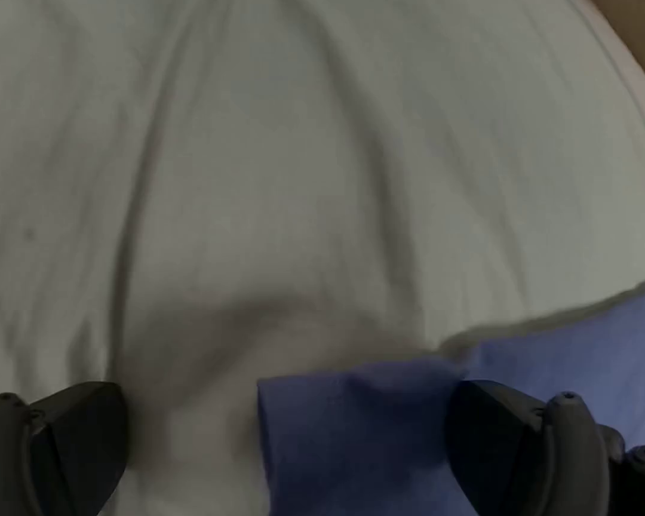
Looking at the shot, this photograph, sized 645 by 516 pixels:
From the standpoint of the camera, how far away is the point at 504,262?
128 mm

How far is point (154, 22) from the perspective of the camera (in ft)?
0.393

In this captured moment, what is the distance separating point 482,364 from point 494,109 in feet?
0.435

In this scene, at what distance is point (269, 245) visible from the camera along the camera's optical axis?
0.339 feet

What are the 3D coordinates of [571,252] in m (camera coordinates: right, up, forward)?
(0.127, 0.000, 0.145)

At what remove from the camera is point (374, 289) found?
0.109 metres

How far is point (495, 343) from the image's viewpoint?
0.376 feet

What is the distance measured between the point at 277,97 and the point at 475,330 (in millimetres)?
115

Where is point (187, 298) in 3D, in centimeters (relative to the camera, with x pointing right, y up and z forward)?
(-3.8, -1.2, 9.2)

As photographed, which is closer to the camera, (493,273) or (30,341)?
(30,341)

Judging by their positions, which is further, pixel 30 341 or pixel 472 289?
pixel 472 289

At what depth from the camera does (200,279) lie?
0.310 feet

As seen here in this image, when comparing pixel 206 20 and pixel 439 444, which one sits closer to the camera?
pixel 439 444

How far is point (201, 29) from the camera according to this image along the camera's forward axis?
0.408 ft

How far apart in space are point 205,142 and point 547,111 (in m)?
0.212

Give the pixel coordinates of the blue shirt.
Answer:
(358, 487)

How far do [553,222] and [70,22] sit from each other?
0.262 metres

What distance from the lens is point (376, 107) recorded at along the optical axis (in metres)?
0.134
